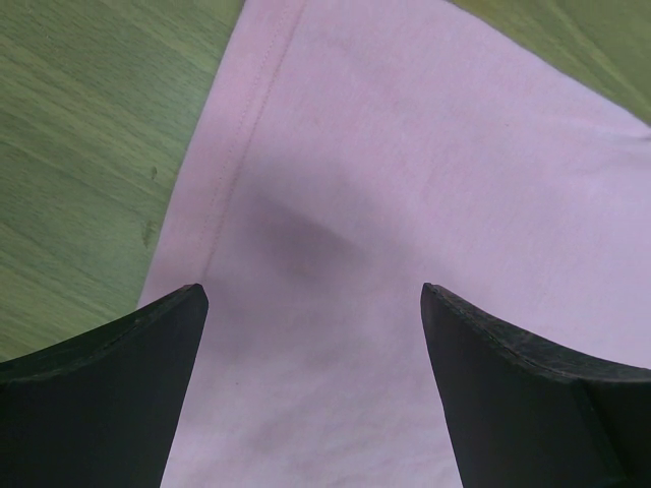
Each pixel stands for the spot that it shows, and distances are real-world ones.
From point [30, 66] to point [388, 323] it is 18.6 cm.
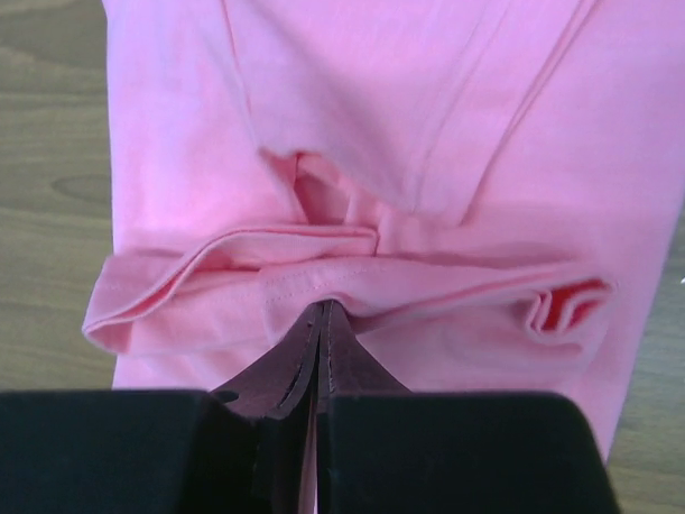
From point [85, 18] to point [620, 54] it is 20.7 cm.
